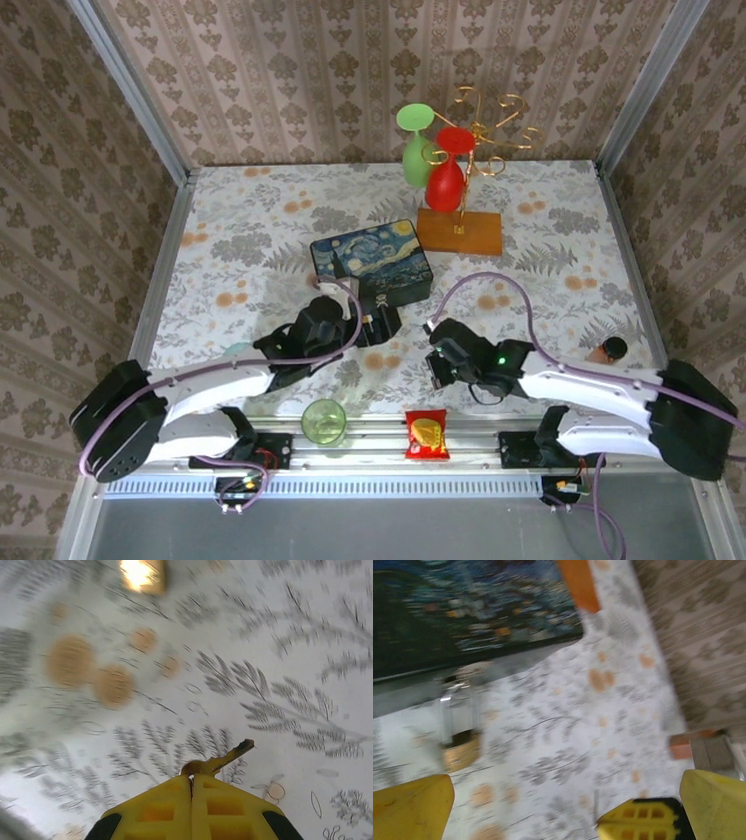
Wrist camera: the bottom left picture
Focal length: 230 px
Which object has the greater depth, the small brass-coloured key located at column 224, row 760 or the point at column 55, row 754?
the point at column 55, row 754

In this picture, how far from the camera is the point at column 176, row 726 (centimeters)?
approx. 14.4 centimeters

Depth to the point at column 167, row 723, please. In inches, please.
approx. 5.7 inches

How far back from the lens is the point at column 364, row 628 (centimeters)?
approx. 13.0 centimeters

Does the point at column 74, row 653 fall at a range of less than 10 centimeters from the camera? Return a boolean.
false

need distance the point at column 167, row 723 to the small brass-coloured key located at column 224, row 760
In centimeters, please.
approx. 4.2 centimeters

